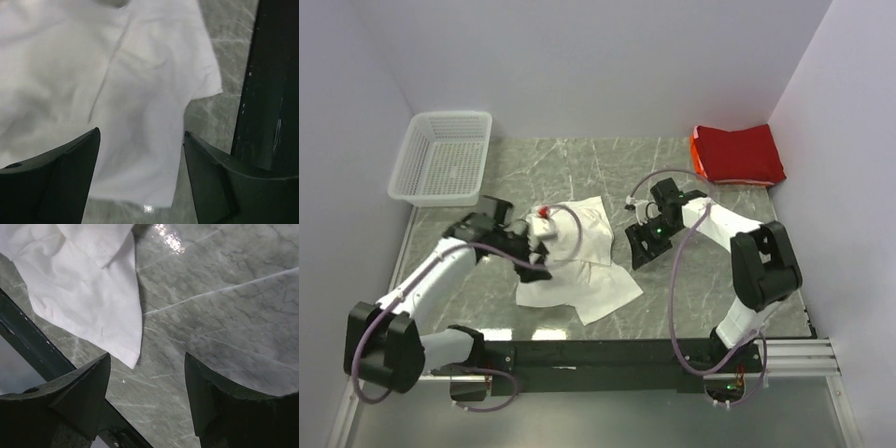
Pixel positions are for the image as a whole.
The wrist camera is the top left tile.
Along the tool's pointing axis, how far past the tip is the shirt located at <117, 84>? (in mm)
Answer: 117 mm.
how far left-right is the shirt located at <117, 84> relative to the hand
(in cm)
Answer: Left: 4.1 cm.
